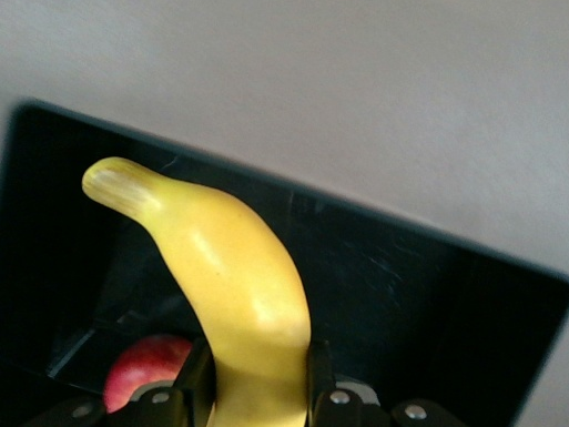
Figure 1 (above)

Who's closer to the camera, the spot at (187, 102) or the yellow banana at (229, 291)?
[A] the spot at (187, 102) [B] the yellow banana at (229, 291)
[B] the yellow banana at (229, 291)

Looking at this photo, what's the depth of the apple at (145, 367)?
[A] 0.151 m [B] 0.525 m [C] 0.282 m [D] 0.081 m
[C] 0.282 m

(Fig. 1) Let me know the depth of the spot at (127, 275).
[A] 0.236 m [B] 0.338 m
[B] 0.338 m

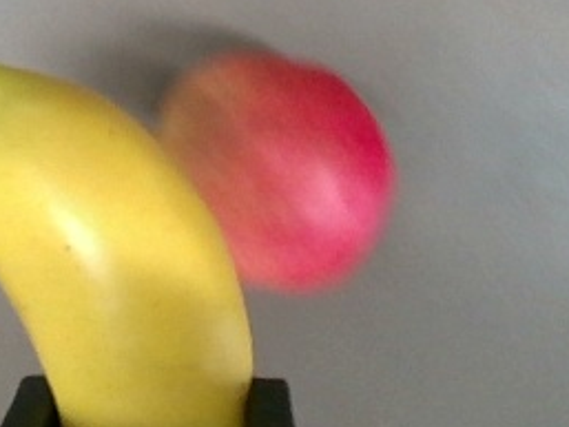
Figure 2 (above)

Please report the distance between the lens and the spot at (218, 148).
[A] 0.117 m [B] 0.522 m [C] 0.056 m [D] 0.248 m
[D] 0.248 m

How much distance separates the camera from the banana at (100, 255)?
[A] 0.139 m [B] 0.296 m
[A] 0.139 m

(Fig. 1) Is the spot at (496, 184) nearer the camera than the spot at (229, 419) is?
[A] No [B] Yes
[A] No

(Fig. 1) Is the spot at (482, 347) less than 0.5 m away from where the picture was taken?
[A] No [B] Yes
[B] Yes

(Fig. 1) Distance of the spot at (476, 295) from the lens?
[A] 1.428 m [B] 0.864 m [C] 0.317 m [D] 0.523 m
[C] 0.317 m

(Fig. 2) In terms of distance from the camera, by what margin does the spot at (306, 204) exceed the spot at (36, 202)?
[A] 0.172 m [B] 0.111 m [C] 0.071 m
[B] 0.111 m

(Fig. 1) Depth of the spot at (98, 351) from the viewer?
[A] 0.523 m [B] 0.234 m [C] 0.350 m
[C] 0.350 m

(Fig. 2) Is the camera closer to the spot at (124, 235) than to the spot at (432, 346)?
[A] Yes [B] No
[A] Yes

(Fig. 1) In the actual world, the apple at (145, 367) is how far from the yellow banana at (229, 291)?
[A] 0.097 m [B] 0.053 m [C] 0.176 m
[C] 0.176 m

